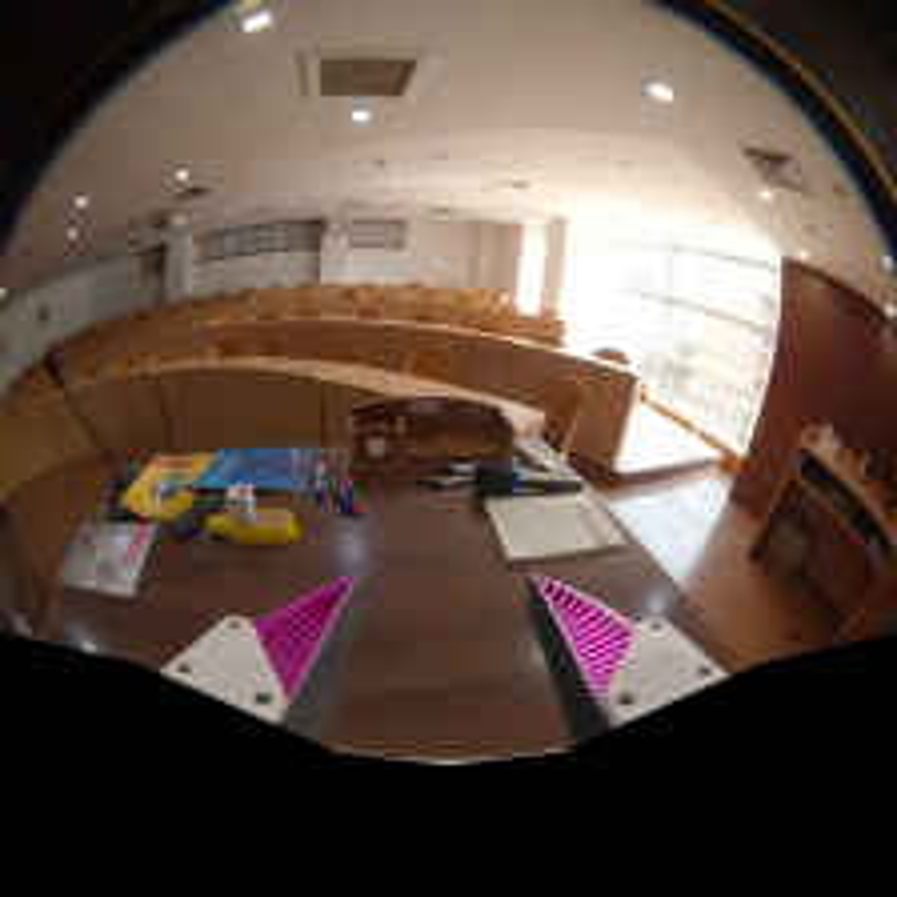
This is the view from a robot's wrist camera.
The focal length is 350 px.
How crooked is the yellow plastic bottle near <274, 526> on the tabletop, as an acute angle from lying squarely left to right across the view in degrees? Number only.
13
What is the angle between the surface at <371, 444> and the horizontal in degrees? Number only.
85
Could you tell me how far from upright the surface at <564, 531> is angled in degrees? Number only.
89
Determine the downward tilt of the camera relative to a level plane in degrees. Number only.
27
